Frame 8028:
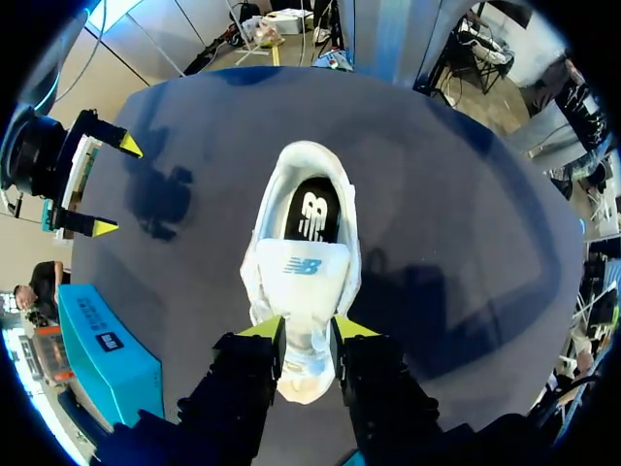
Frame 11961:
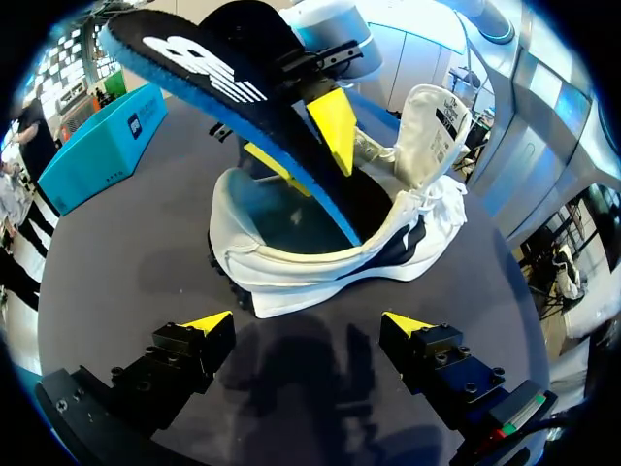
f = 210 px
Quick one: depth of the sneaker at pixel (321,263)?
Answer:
~4.9 inches
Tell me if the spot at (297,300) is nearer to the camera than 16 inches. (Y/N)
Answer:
Y
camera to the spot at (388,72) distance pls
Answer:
~63.9 inches
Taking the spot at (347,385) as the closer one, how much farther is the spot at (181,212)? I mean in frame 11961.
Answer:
~3.7 inches
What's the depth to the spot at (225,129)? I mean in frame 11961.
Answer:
~5.6 inches
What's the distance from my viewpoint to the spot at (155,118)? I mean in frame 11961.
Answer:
~15.1 inches
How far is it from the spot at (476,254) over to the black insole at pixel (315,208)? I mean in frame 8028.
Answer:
~9.6 inches
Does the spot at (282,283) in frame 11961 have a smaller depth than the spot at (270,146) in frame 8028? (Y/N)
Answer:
Y
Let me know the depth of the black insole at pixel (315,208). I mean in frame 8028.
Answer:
~8.6 inches
